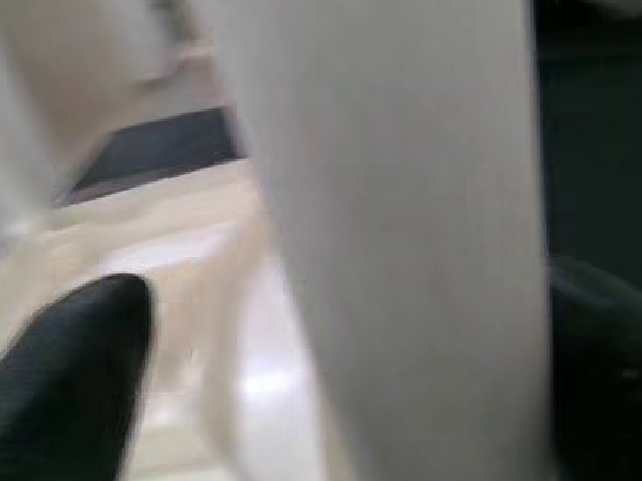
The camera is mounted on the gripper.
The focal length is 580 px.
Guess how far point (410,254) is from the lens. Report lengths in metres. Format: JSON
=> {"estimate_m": 0.063}
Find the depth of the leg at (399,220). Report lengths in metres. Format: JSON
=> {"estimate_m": 0.061}
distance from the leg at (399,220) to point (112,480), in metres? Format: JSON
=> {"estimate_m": 0.052}
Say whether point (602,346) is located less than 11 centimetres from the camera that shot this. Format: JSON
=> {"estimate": true}
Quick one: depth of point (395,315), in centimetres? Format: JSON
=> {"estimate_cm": 6.6}
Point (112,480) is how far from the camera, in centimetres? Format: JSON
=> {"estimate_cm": 7.7}
